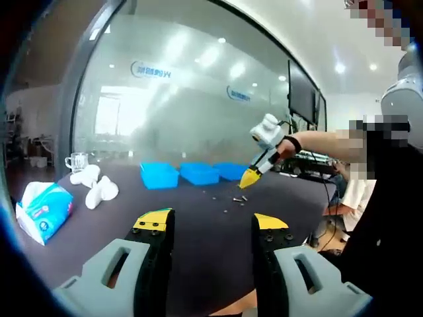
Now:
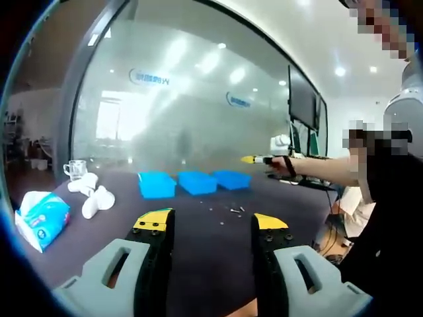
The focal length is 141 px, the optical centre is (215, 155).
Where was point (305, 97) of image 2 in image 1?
[305, 92]
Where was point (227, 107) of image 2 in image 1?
[228, 101]
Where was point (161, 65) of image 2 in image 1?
[163, 59]
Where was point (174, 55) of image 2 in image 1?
[175, 49]
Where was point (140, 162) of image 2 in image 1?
[141, 155]
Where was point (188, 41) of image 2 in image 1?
[189, 35]
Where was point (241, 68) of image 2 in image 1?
[241, 62]
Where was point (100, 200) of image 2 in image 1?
[103, 190]
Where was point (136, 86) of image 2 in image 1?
[137, 80]
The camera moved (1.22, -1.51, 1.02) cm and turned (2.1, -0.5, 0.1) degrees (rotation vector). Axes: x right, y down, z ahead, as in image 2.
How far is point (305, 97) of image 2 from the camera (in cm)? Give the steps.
Match in image 1: (305, 92)
Lens distortion: too large to triangulate
Depth ≈ 90.6 cm
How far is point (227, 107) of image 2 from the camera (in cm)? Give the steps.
Match in image 1: (228, 101)
Lens distortion: small
Without the rotation = (228, 101) rotated by (-2.1, 0.5, -0.1) degrees = (229, 107)
Parallax in x = 229 - 227 = 2 px, too small to triangulate
Depth ≈ 92.1 cm
